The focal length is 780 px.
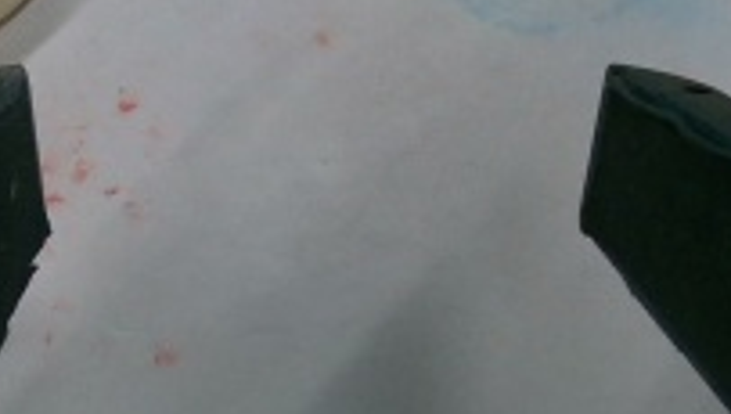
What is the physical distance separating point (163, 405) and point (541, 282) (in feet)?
0.234

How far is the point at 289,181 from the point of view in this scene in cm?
15.7

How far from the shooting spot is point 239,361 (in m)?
0.143

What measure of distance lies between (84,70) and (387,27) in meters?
0.071

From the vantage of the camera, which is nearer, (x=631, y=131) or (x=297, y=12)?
(x=631, y=131)

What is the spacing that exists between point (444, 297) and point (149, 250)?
5.9cm

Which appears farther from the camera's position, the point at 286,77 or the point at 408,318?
the point at 286,77

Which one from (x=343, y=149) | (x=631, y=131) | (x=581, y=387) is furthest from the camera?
(x=343, y=149)

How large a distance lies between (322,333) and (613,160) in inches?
2.46

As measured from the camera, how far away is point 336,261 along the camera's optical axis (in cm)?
14.9

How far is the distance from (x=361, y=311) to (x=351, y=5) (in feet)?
0.230

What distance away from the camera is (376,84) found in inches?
6.45

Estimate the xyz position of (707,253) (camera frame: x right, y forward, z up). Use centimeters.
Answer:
(3.7, 9.1, -0.5)

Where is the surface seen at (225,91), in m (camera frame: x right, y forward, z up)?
(-0.031, 0.168, 0.025)

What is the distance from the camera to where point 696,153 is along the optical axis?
91 mm

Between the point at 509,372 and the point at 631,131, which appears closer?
the point at 631,131

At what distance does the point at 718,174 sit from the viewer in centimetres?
8.8

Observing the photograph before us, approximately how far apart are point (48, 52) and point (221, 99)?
4.8 centimetres

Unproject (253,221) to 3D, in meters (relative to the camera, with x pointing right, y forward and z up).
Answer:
(-0.022, 0.154, -0.003)

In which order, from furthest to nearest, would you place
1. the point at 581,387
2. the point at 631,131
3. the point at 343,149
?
the point at 343,149
the point at 581,387
the point at 631,131

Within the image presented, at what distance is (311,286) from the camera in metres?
0.147

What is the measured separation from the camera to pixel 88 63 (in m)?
0.176

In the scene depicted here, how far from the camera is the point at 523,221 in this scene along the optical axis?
0.485 feet
